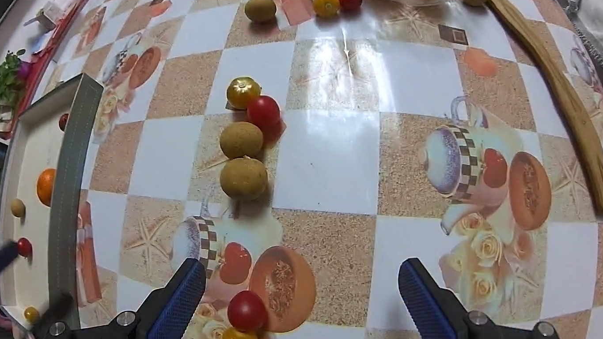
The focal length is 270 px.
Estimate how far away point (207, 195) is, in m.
0.177
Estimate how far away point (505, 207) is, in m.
0.137
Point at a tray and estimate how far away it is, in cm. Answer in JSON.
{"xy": [73, 153], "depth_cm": 19.9}
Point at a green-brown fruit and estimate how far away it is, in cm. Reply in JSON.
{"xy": [260, 8], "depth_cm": 18.7}
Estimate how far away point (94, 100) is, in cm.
22.4
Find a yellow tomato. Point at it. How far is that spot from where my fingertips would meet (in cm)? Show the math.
Where the fingertips would meet: pixel (303, 264), depth ≈ 12.9 cm
Yellow tomato: pixel (242, 92), depth ≈ 16.8 cm
Forward = object depth - fingertip depth = 16.8 - 12.9 = 3.9 cm
Right of the fingertips ≈ -3.9 cm
Down from the fingertips ≈ -10.0 cm
Total distance = √(forward² + right² + down²) = √(3.9² + (-3.9)² + (-10.0)²) = 11.4 cm
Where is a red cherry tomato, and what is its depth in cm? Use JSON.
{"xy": [247, 310], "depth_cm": 13.8}
